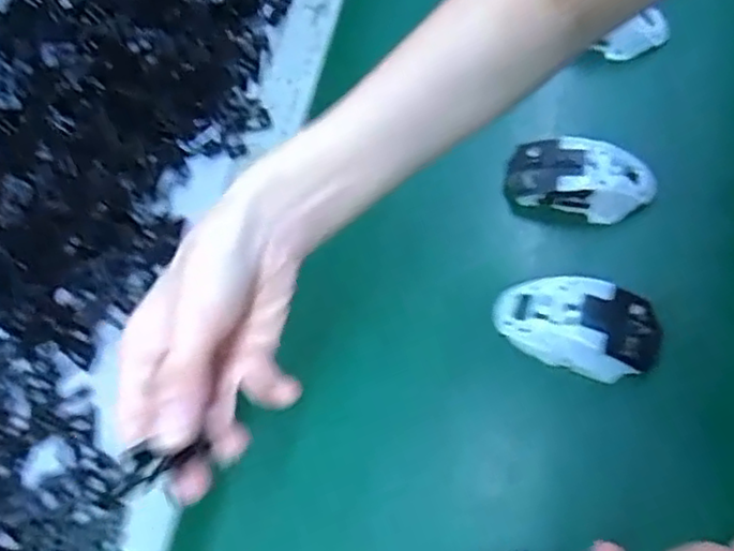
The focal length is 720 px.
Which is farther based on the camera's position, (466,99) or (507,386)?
(507,386)

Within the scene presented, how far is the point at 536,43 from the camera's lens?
0.38 metres

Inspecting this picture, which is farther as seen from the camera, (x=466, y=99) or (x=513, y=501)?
(x=513, y=501)

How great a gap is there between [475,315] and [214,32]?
36.3 cm

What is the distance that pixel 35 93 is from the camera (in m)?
0.61

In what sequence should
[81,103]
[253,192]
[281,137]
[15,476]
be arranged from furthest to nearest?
[281,137], [81,103], [15,476], [253,192]

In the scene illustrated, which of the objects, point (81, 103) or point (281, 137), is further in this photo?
point (281, 137)

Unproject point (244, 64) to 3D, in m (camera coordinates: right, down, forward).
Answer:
(-0.116, -0.199, 0.678)

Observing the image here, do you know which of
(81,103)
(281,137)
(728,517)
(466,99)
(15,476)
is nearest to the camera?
(466,99)

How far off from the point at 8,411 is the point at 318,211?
0.36 meters

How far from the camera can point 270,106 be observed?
2.201 feet

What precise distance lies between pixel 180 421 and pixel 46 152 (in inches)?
16.59

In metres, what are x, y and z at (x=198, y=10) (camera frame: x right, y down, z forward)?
(-0.161, -0.255, 0.687)

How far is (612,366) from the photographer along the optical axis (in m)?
0.51

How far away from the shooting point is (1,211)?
579 millimetres

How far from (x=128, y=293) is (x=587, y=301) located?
0.36 meters

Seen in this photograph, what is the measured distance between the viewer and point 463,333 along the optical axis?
61.6cm

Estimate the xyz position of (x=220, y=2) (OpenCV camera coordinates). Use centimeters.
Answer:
(-14.3, -26.6, 69.8)

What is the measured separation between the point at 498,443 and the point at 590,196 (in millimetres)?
211

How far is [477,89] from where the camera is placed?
372 millimetres

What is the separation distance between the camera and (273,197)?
32.6 cm

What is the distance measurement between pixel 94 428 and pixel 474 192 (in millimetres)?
369

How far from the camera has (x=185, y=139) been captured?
2.117 ft
